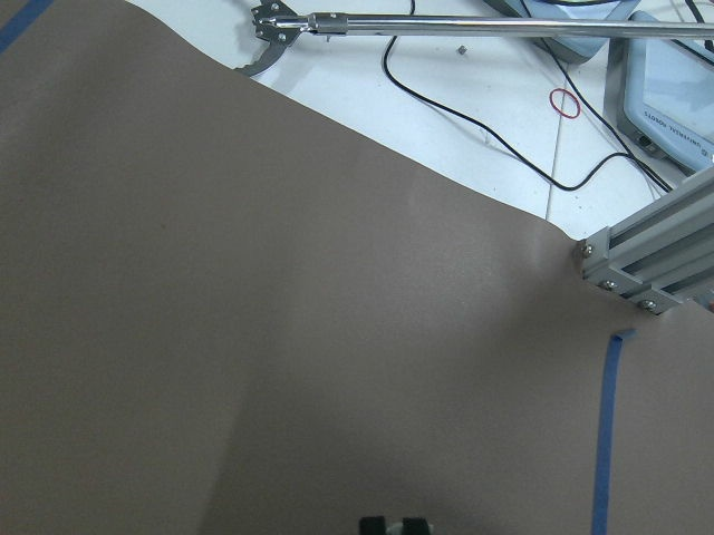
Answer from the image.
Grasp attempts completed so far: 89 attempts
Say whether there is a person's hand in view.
No, there isn't.

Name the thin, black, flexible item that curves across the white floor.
A cable

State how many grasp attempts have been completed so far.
89 attempts

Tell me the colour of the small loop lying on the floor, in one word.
Red

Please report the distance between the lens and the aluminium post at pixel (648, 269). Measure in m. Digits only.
0.321

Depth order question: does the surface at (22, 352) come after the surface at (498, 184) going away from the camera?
No.

